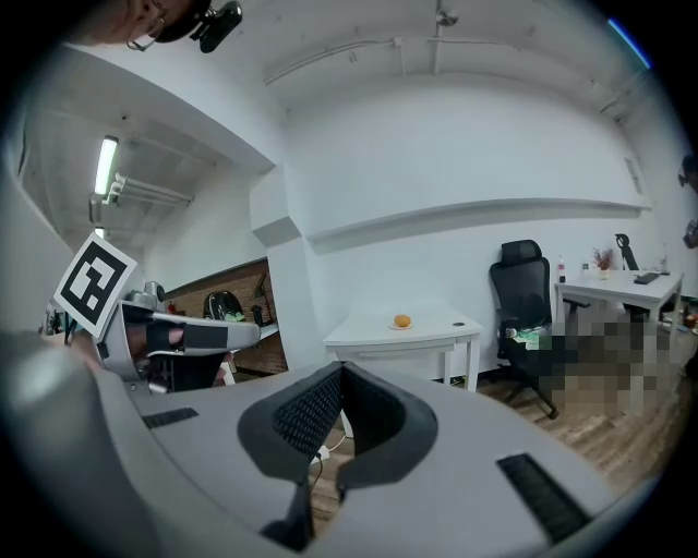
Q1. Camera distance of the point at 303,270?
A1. Around 1.284 m

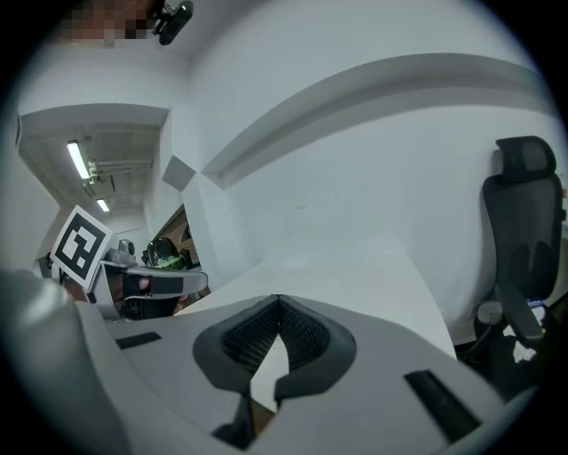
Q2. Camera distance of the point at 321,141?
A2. Around 0.520 m

